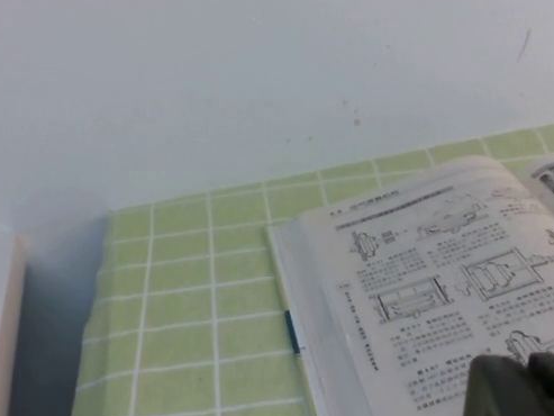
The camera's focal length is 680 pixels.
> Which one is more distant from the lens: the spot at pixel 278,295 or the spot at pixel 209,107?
the spot at pixel 209,107
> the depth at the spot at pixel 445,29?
roughly 59.9 centimetres
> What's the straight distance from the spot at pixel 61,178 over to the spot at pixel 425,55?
roughly 33.7 centimetres
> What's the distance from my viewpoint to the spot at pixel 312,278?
roughly 48.2 centimetres
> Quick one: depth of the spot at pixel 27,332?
roughly 67.0 centimetres
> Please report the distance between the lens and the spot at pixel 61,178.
roughly 59.4 centimetres
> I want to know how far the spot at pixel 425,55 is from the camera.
roughly 60.8 centimetres
